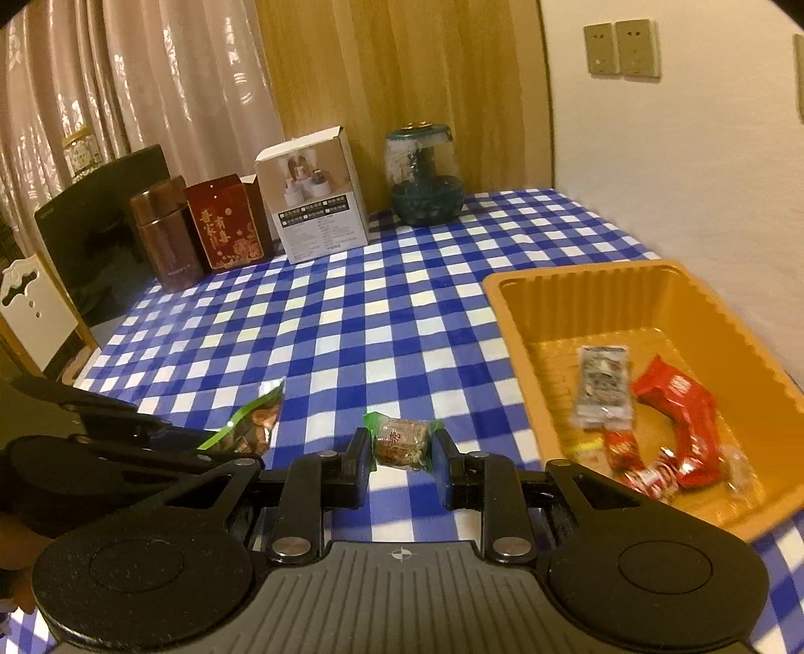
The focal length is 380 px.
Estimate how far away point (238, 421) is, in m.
0.200
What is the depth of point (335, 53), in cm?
48.4
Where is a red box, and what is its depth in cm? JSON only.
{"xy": [226, 226], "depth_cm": 55.3}
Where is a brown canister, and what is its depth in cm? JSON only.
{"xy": [166, 236], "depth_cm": 52.7}
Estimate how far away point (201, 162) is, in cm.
125.0
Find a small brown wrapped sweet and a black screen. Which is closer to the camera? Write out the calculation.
Small brown wrapped sweet: pixel (402, 440), depth ≈ 14.1 cm
Black screen: pixel (90, 236), depth ≈ 64.6 cm
Compare the depths: 14.1 < 64.6
Closer to the camera: small brown wrapped sweet
